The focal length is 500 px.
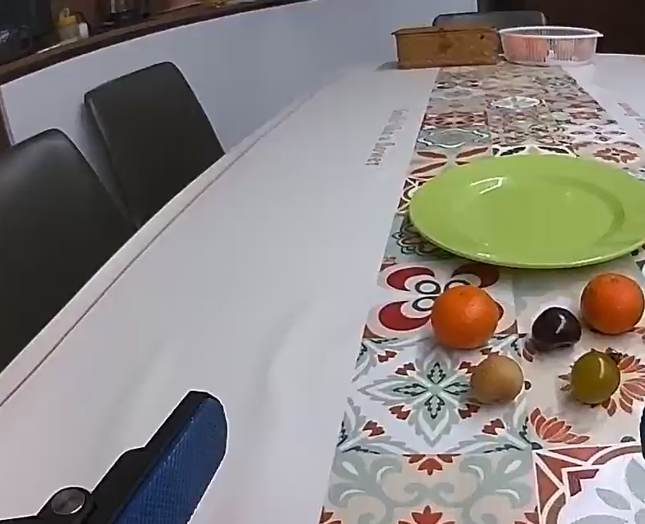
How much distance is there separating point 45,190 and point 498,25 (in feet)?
4.24

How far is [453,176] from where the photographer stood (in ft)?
1.55

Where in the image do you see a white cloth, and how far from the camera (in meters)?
(244, 254), 0.460 meters

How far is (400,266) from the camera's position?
0.39 meters

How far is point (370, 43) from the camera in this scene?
207.0 cm

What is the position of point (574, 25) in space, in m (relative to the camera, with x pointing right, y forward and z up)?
(1.243, 2.146, 1.238)

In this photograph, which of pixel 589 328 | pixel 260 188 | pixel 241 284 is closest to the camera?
pixel 589 328

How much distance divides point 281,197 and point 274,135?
287 mm

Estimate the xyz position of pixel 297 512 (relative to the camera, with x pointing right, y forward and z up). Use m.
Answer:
(-0.017, 0.219, -0.118)

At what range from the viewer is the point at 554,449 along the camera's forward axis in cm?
21.2

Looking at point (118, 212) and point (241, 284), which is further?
point (118, 212)

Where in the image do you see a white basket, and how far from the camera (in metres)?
(549, 43), 1.024 metres

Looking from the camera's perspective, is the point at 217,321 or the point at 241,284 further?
the point at 241,284

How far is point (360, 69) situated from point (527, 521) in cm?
127.0

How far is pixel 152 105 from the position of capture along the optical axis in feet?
3.89

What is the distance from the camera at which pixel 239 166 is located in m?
0.70

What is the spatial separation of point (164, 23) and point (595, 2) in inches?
81.90

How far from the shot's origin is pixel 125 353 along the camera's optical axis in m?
0.36

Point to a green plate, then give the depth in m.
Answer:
[534,208], 0.417 m

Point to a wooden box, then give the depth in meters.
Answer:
[445,46], 1.128 meters

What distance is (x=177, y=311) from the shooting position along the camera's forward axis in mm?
396
